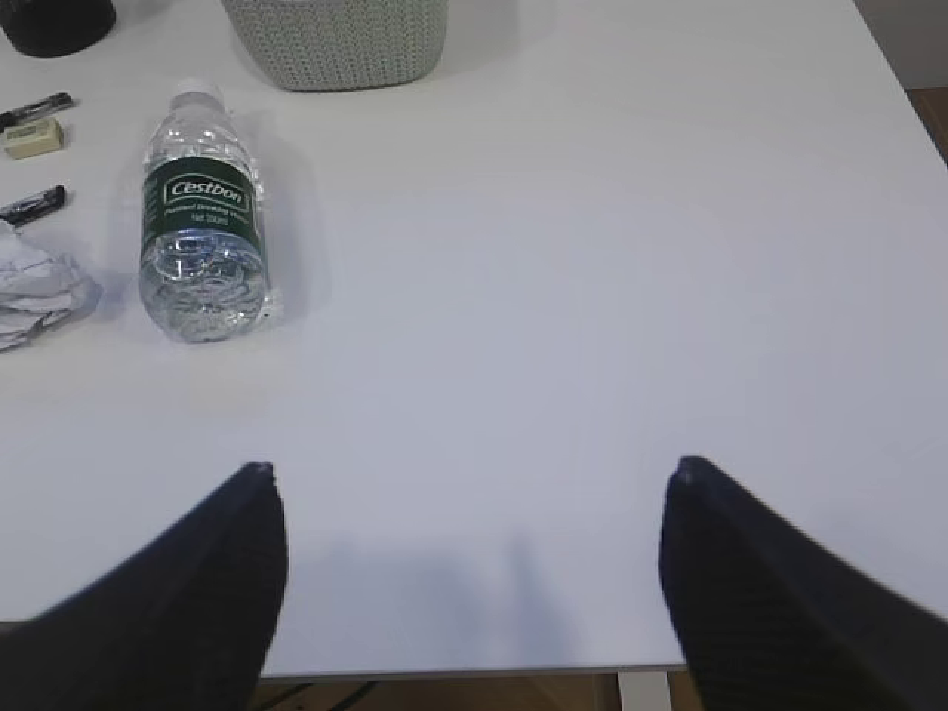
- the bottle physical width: 6 cm
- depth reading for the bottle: 37 cm
